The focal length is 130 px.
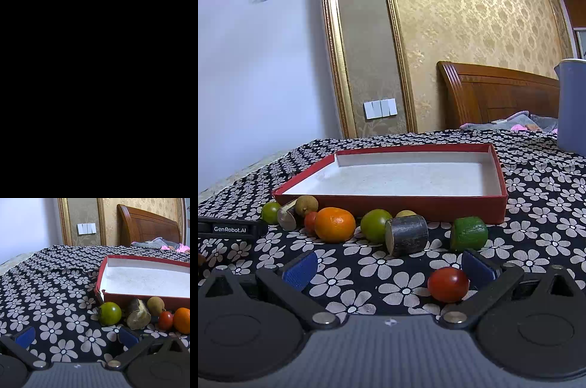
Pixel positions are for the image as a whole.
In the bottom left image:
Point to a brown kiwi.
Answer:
(155, 305)

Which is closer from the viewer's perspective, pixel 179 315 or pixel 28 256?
pixel 179 315

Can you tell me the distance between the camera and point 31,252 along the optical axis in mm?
648

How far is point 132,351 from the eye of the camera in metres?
0.071

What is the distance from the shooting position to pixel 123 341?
11.7 centimetres

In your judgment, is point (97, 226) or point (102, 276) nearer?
point (102, 276)

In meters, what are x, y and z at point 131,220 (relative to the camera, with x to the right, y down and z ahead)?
(0.408, -0.749, 1.134)

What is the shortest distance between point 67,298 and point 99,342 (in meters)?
0.119

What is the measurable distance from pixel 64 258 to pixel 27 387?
0.494 m

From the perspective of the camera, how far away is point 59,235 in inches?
34.78

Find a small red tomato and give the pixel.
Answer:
(165, 320)

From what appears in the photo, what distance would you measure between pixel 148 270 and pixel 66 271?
23.4 cm

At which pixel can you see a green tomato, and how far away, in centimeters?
(110, 313), 16.9 centimeters

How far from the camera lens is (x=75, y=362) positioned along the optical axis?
0.394 feet

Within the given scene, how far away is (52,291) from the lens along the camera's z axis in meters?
0.264

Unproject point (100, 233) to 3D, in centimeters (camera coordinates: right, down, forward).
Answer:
(5.7, -52.0, 104.1)

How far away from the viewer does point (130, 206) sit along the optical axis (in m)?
1.175

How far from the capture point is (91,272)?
33.6 cm

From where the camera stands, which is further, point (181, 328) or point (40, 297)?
point (40, 297)

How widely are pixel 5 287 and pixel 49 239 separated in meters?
0.733
